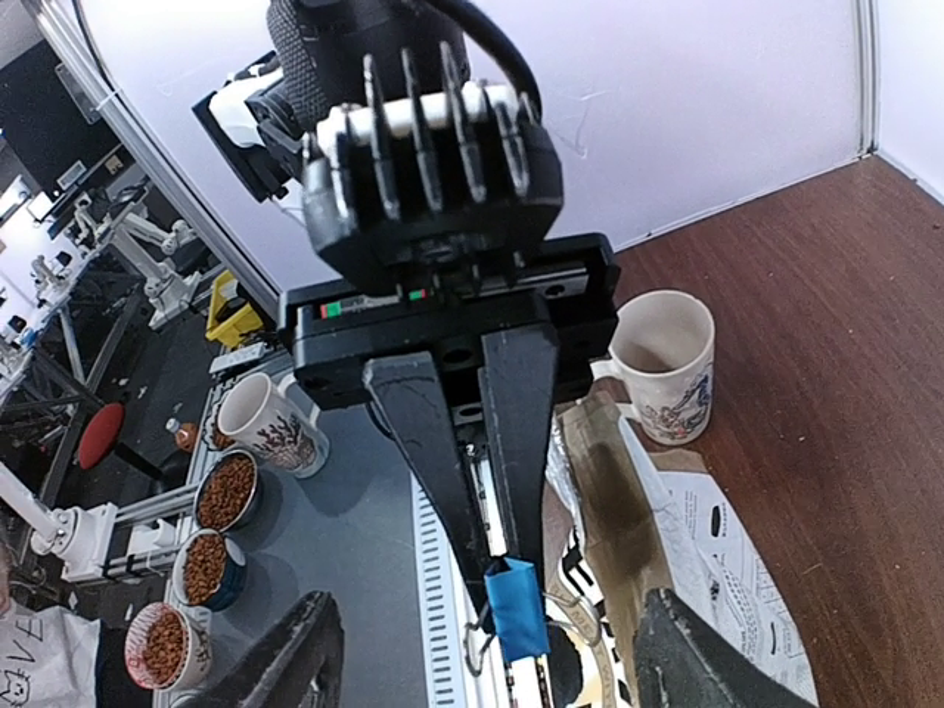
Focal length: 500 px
<question>Depth estimate for the blue clip, please.
a) 46 centimetres b) 23 centimetres c) 11 centimetres d) 92 centimetres</question>
<answer>c)</answer>
